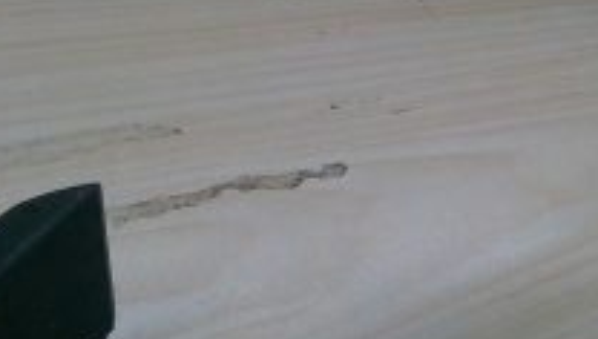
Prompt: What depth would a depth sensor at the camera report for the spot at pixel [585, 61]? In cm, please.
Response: 20.7

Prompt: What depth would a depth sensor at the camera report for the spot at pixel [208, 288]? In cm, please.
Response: 14.0

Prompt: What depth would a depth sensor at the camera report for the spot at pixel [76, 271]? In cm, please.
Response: 8.2

